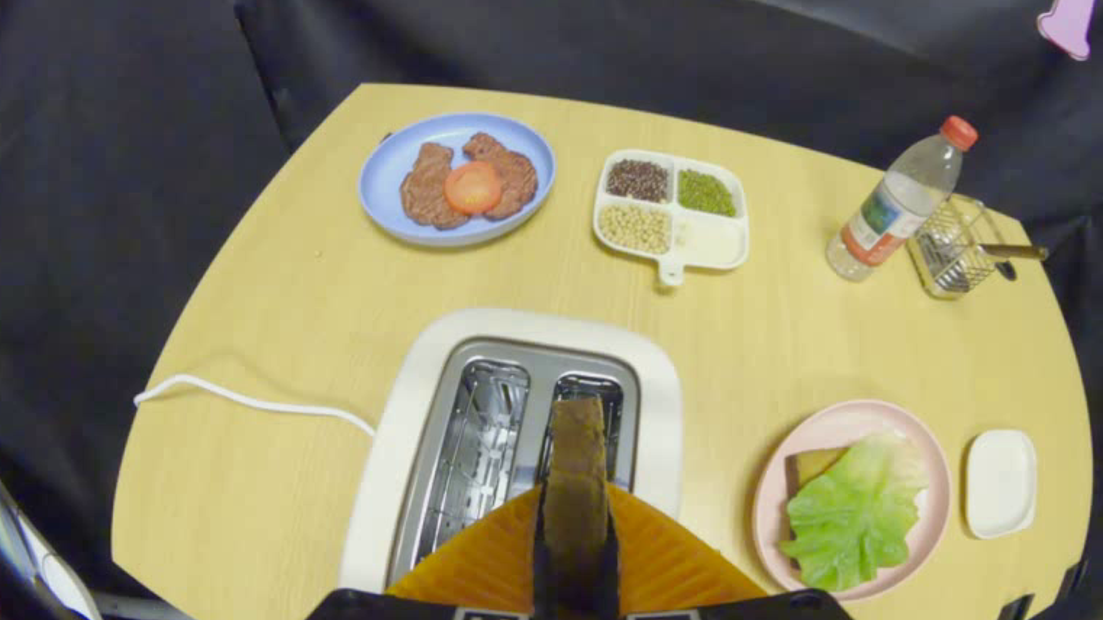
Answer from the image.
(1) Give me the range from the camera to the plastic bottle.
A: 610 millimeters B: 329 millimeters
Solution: B: 329 millimeters
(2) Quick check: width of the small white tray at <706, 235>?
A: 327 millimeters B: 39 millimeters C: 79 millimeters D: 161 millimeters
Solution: D: 161 millimeters
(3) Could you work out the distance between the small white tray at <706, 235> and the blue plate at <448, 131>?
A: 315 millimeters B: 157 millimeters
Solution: A: 315 millimeters
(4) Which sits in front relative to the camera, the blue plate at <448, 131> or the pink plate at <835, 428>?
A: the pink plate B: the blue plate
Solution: A: the pink plate
